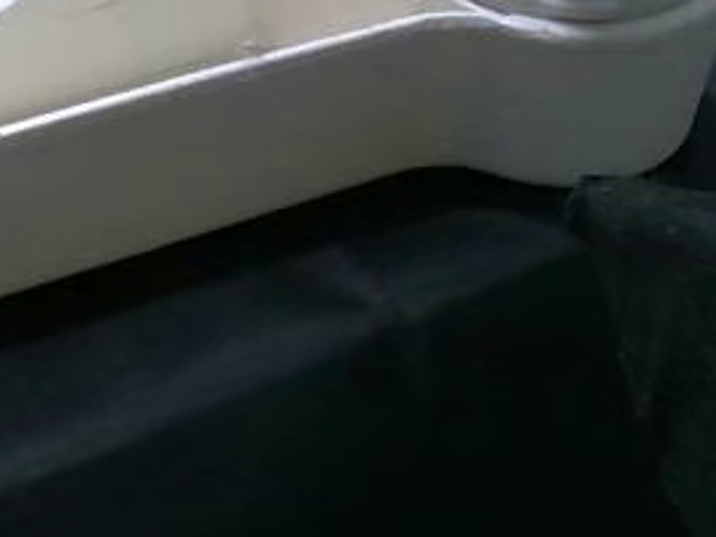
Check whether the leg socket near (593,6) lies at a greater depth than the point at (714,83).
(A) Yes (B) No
B
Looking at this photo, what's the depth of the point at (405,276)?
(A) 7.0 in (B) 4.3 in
A
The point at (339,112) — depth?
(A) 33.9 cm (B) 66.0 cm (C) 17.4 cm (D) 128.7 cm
C
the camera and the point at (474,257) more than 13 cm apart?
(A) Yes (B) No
A
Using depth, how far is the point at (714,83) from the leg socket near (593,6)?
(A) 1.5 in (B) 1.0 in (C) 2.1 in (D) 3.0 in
C
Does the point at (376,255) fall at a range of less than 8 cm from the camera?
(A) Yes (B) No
B
